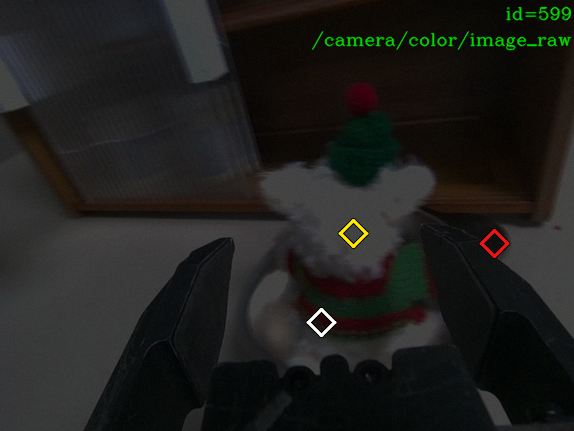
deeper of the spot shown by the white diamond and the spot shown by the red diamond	the spot shown by the red diamond
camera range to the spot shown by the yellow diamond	0.17 meters
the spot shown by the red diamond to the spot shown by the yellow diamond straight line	0.17 meters
